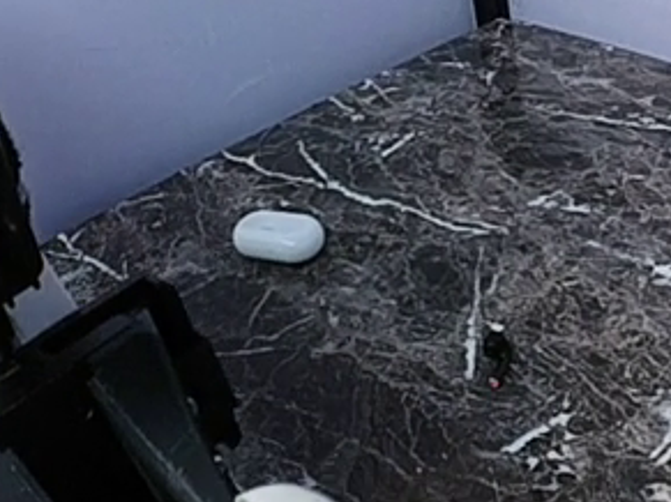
Prompt: Judging from the image, how far is point (526, 399) from point (626, 427) in centimeters? Return JSON.
Response: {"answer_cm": 5.4}

Prompt: what is distance between point (1, 178) and point (317, 33)
Answer in centimeters. Return JSON.
Response: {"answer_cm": 65.2}

Prompt: Tell me how far it is between point (513, 390) and point (5, 447). Answer in centimeters. Return JSON.
Response: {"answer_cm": 28.4}

Prompt: From where the camera sits, does point (513, 390) lie nearer than point (153, 406)? Return JSON.
Response: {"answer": false}

Prompt: depth of point (1, 178)
Answer in centimeters. Return JSON.
Response: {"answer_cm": 15.2}

Prompt: Is point (317, 33) less than 200 cm out from the lens? Return JSON.
Response: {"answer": true}

Prompt: At what distance from the camera does point (526, 399) appear in centimeters? Return JSON.
Response: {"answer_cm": 39.2}

Prompt: Which is farther from the spot the photo was taken from, point (626, 427) or point (5, 447)? Return JSON.
Response: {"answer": "point (626, 427)"}

